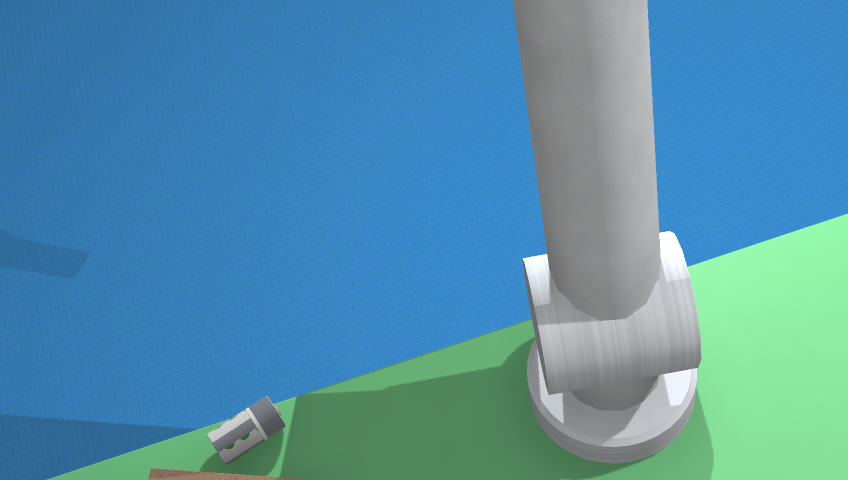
| sensor-to-battery at <246, 430> distance | 89.0 centimeters |
| farther item, the surface at <191, 32> vs the surface at <523, 394> | The surface at <191, 32> |
| distance from the battery at <246, 430> to the surface at <523, 394> | 19.7 centimeters |
| depth reading for the surface at <603, 446> | 84.0 centimeters |
| viewer distance to the surface at <223, 37> | 202.5 centimeters |
| the surface at <741, 321> distance to camera | 91.1 centimeters |
| lens-to-surface at <665, 242> distance | 78.5 centimeters |
